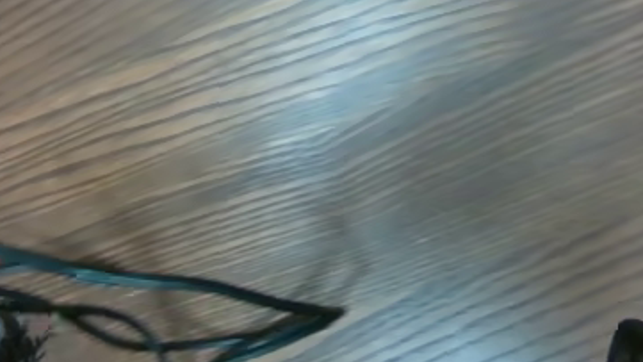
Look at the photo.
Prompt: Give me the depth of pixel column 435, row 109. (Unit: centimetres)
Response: 28.5 cm

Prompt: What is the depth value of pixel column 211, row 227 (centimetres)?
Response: 31.1 cm

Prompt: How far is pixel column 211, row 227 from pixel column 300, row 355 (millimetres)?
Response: 83 mm

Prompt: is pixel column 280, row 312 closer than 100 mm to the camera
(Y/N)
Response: N

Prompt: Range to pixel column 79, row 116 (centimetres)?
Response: 31.1 cm

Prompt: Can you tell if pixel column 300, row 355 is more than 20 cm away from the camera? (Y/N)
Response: Y

